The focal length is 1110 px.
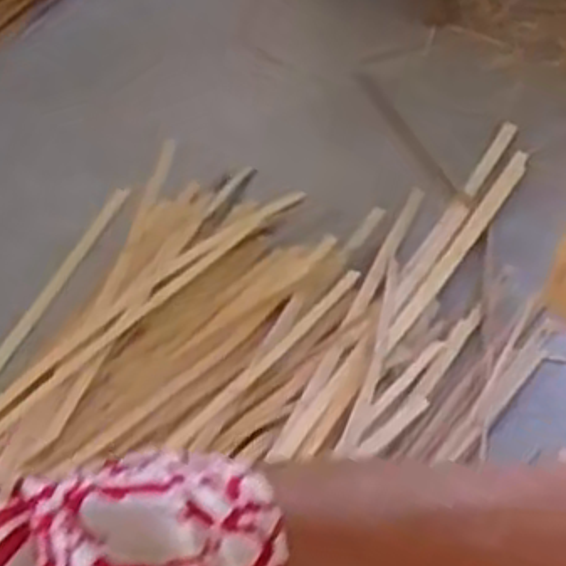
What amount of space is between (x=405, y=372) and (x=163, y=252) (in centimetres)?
32.0

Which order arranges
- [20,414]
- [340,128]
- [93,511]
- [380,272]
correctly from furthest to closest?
[340,128] → [380,272] → [20,414] → [93,511]

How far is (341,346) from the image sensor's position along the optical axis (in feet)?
3.873

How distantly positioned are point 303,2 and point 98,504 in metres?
1.504

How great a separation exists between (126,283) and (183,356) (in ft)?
0.438

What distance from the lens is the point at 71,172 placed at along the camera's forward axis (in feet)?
5.174

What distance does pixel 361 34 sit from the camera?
1718 mm

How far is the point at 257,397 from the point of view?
44.95 inches

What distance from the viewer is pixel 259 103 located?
1.481 meters

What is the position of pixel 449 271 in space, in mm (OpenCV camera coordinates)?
(189, -13, 1301)

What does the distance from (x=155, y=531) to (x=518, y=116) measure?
4.059 ft

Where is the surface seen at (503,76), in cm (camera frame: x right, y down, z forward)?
(29.4, -27.7, 154.6)

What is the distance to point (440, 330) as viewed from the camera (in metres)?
1.230

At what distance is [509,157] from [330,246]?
28.6cm

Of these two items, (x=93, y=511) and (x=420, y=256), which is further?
(x=420, y=256)

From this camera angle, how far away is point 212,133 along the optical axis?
1.423 meters

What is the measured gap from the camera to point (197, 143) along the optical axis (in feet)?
4.603

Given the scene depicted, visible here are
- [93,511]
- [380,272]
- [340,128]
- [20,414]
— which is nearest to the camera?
[93,511]

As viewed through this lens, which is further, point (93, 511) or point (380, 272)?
point (380, 272)

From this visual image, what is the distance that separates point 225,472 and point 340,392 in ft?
2.672

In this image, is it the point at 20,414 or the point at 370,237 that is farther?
the point at 370,237

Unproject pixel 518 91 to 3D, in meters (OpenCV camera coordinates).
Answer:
(0.306, -0.250, 1.506)

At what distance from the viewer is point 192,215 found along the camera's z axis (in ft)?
4.395
